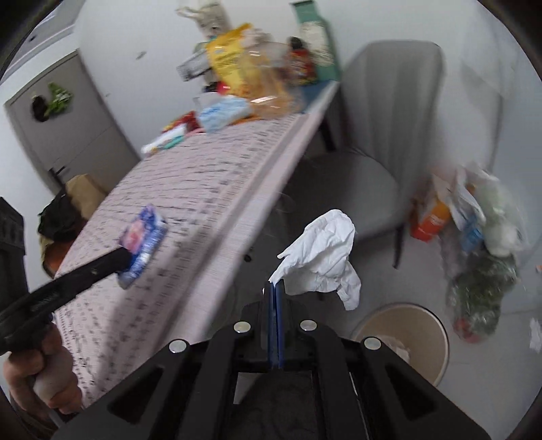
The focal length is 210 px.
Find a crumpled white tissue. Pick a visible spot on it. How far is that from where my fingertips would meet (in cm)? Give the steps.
Where the fingertips would meet: pixel (272, 289), depth ≈ 12.9 cm
Crumpled white tissue: pixel (322, 257), depth ≈ 12.7 cm
Forward = object depth − fingertip depth = 12.7 − 12.9 = -0.2 cm
Right of the fingertips ≈ 3.1 cm
Down from the fingertips ≈ -2.1 cm
Straight-line distance = √(forward² + right² + down²) = √((-0.2)² + 3.1² + (-2.1)²) = 3.7 cm
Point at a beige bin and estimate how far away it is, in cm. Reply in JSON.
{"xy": [437, 325], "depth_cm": 31.2}
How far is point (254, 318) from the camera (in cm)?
8.7
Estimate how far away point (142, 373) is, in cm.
4.7
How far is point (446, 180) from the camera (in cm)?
70.8
